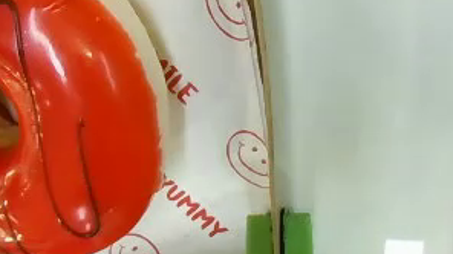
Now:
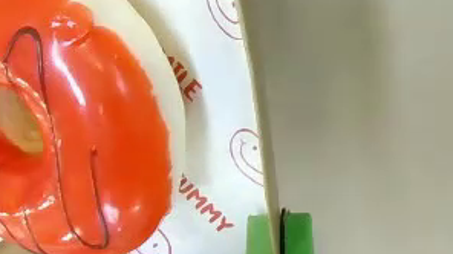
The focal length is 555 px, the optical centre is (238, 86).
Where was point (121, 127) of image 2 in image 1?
moved
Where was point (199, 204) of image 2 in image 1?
moved
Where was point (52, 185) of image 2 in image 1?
moved
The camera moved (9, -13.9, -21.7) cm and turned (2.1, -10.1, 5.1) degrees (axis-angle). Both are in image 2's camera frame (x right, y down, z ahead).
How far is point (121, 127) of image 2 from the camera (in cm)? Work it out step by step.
Same point in image 1: it moved, so can't triangulate
Depth ~ 12.4 cm
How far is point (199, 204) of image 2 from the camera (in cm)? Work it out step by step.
Same point in image 1: it moved, so can't triangulate
Depth ~ 15.7 cm
